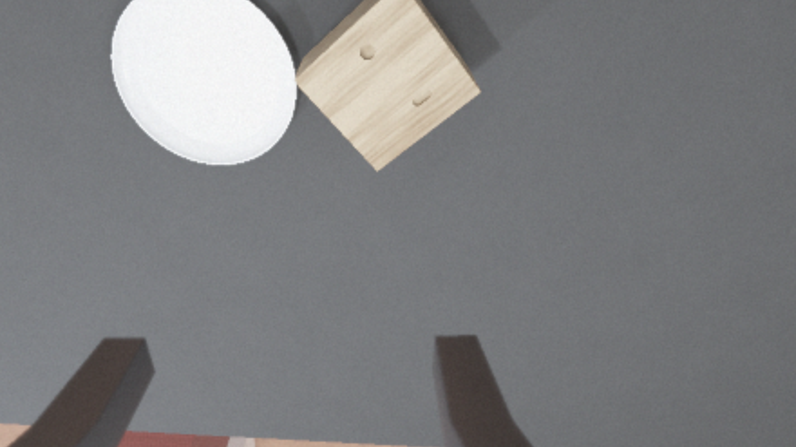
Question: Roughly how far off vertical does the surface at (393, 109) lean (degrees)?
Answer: 90°.

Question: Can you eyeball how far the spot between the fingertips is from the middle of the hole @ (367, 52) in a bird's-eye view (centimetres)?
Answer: 2.7 centimeters.

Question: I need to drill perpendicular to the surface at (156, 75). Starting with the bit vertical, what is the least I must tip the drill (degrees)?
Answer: 0°.

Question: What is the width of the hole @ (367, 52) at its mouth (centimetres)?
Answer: 1.2 centimeters.

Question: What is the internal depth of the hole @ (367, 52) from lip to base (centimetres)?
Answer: 0.5 centimeters.

